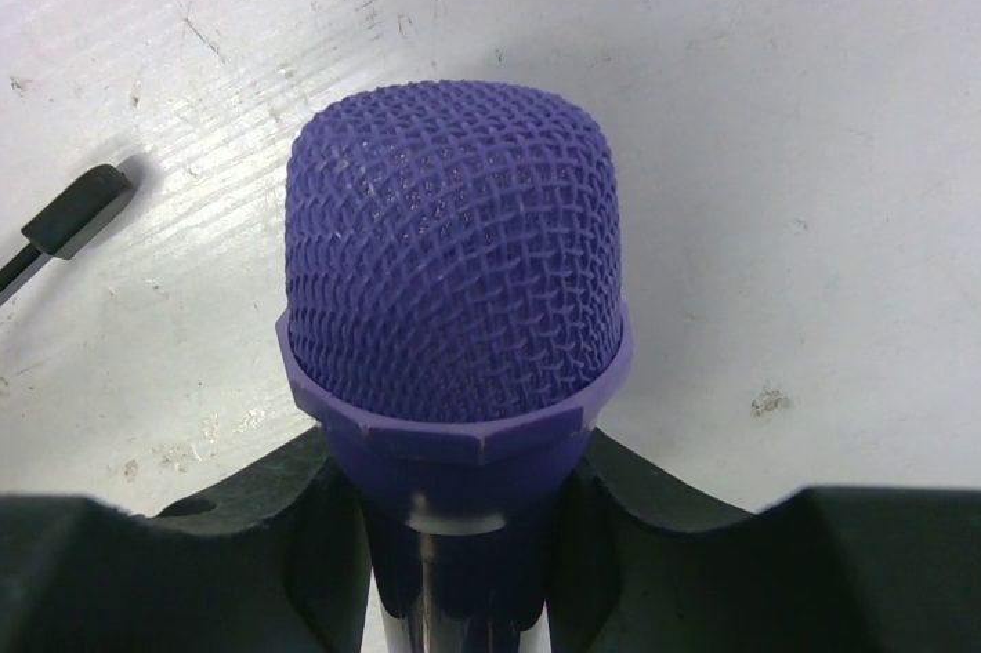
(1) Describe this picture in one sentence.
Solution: A purple microphone with a mesh head sits between dark gripper fingers above a scuffed, pale surface, with the end of a thin black object at the left.
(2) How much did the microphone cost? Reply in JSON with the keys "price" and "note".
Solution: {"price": null, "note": "The photo can't show what the microphone cost."}
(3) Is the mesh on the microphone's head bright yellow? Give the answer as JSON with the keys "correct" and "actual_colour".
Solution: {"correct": false, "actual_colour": "purple"}
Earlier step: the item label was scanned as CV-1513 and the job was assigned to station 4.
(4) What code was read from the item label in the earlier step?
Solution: CV-1513
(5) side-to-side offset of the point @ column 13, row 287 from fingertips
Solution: left by 9cm
